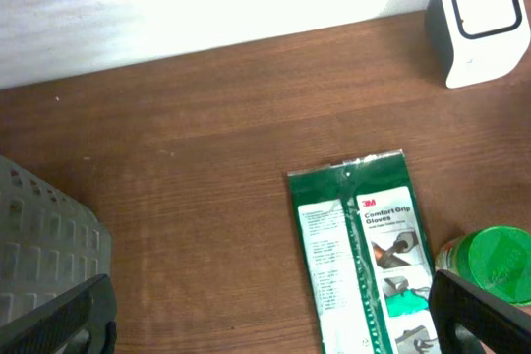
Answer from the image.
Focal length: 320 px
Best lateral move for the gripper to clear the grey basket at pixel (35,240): right.
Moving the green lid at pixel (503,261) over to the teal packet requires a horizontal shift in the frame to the left.
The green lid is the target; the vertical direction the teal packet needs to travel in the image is down.
